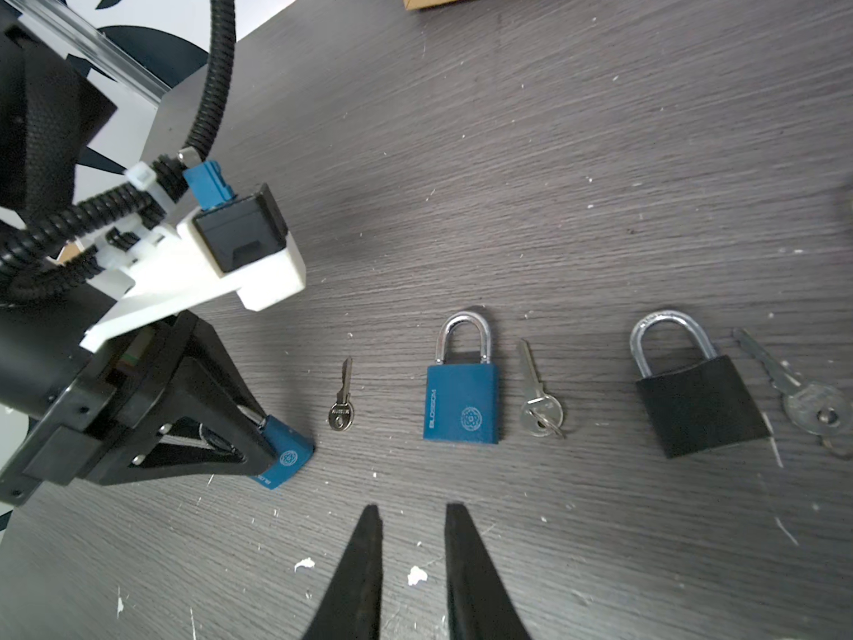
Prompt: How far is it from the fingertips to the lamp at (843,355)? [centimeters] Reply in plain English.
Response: I can't see the lamp here.

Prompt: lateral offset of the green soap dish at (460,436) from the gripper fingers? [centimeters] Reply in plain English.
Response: I can't tell, because I don't see any green soap dish.

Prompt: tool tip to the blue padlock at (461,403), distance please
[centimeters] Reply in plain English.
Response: Distance is 8.9 centimetres.

